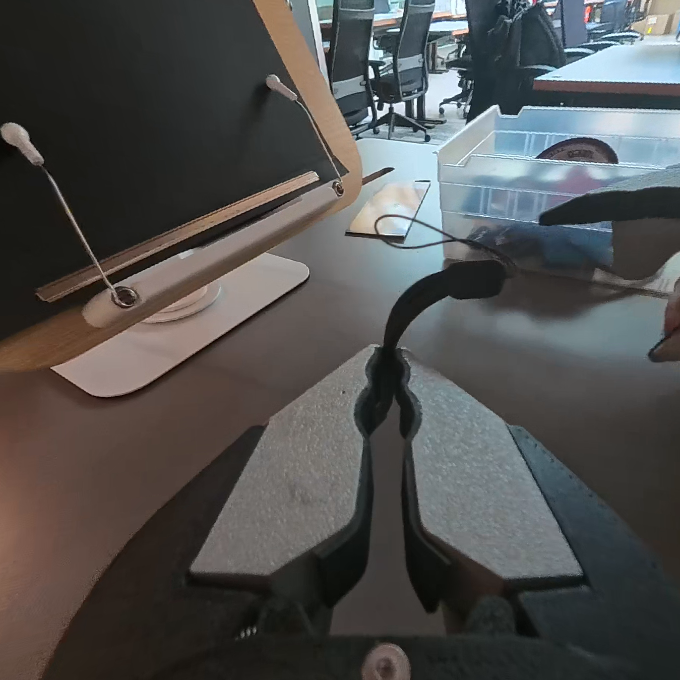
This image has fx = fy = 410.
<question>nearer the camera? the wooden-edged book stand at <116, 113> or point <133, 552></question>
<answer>Point <133, 552></answer>
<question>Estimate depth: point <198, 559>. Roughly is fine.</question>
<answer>7 cm</answer>
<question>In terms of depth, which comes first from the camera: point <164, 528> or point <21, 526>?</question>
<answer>Point <164, 528></answer>
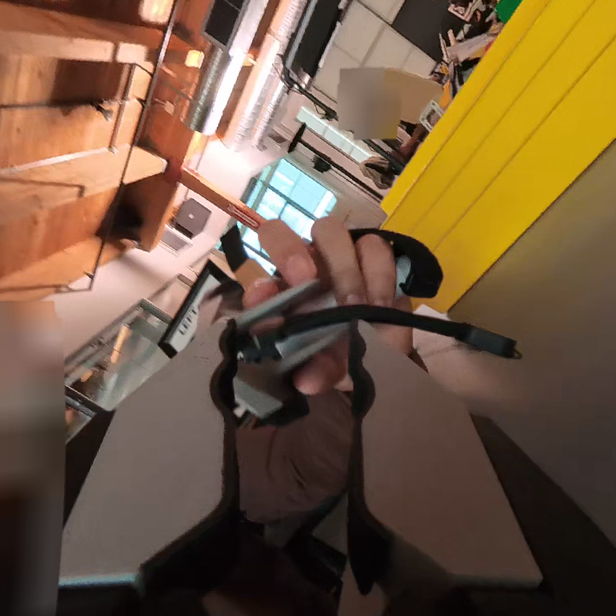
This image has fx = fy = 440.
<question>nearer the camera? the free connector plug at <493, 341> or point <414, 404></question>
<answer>Point <414, 404></answer>
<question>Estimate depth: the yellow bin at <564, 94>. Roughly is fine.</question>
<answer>34 cm</answer>
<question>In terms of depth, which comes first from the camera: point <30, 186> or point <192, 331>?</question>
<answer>Point <192, 331></answer>
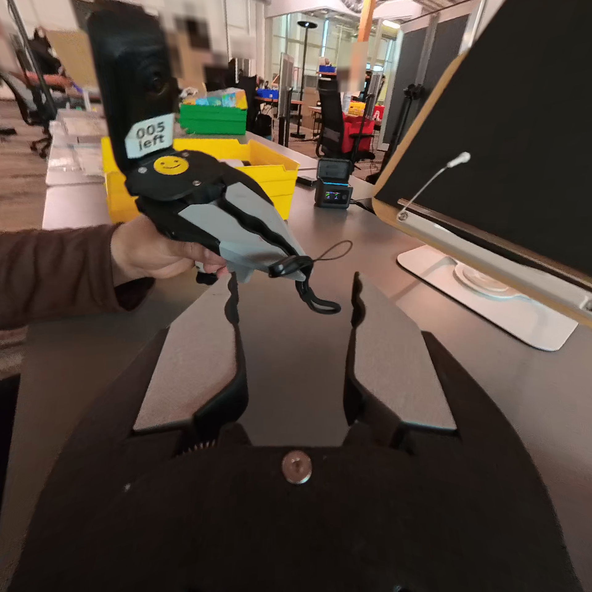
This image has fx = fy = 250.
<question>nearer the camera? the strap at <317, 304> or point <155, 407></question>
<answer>Point <155, 407></answer>
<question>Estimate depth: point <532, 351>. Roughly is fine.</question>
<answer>28 cm</answer>
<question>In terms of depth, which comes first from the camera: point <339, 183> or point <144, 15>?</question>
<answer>Point <144, 15></answer>
